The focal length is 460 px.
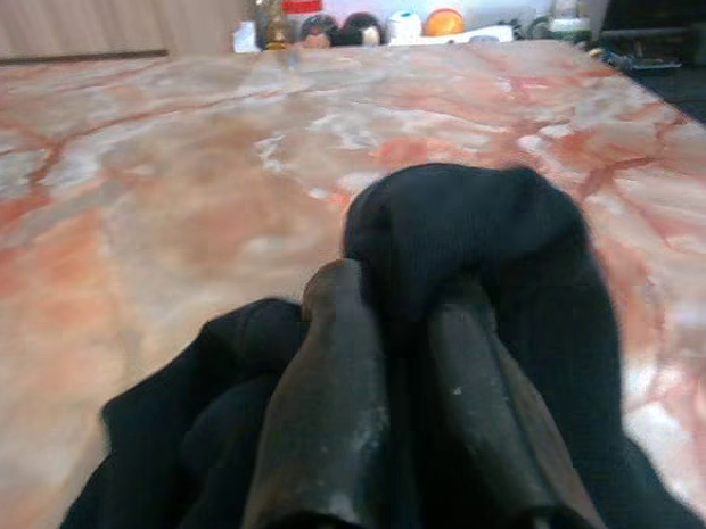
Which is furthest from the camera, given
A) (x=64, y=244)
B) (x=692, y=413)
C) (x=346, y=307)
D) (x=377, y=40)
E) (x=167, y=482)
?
(x=377, y=40)

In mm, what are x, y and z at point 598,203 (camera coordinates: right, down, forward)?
(151, -38, 277)

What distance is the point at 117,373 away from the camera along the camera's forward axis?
186 mm

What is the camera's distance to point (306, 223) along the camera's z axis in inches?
10.61

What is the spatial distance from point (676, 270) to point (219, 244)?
0.790 feet

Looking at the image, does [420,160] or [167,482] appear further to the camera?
[420,160]

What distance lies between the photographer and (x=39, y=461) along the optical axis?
0.16m

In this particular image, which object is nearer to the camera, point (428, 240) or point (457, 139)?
point (428, 240)

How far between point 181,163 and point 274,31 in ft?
2.90

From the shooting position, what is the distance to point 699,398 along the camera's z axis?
0.17 meters

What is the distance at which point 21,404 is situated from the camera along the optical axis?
17.5 centimetres

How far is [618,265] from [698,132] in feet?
0.70

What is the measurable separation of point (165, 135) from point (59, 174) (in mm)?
92

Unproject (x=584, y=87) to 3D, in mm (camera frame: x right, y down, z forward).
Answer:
(235, -180, 456)

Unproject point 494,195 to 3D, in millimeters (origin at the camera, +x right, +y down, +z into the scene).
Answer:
(30, -14, 94)

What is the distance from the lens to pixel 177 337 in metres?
0.20

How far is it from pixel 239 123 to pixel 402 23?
2.903 feet

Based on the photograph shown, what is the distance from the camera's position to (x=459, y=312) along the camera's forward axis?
0.07 meters

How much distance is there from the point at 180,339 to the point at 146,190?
0.518ft

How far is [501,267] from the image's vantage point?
0.09 metres

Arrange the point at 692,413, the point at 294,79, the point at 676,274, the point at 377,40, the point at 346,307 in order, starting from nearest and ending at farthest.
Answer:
the point at 346,307
the point at 692,413
the point at 676,274
the point at 294,79
the point at 377,40

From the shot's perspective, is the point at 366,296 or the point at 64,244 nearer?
the point at 366,296

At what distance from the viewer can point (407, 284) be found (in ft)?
0.25
